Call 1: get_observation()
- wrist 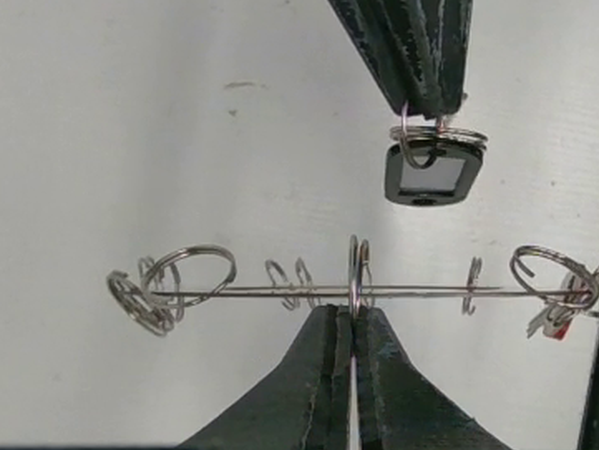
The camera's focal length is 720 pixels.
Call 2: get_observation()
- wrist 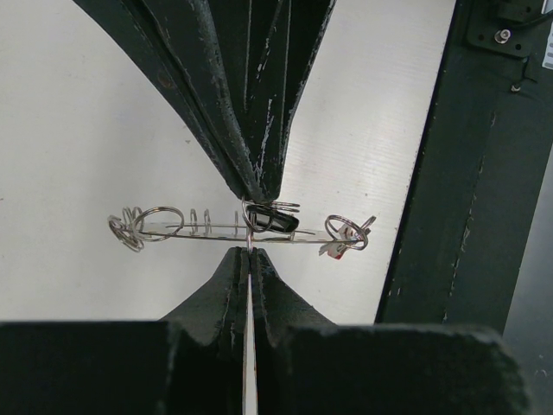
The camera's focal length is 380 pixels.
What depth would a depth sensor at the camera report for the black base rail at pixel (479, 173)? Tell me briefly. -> That's 40.3 centimetres.
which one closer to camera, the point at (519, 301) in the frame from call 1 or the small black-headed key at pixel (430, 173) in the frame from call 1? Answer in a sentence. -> The small black-headed key at pixel (430, 173) in the frame from call 1 is nearer the lens.
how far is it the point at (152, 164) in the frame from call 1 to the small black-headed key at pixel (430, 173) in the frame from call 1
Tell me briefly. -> About 29.0 centimetres, straight-line.
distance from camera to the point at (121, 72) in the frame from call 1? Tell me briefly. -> It's 43.7 centimetres away.
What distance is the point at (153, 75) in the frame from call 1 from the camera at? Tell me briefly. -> About 43.5 centimetres from the camera.
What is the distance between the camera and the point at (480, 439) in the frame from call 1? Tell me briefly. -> Depth: 7.9 centimetres.
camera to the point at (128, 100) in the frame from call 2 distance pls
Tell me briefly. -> 37.9 centimetres or so.
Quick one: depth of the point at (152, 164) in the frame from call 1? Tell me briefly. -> The depth is 43.3 centimetres.
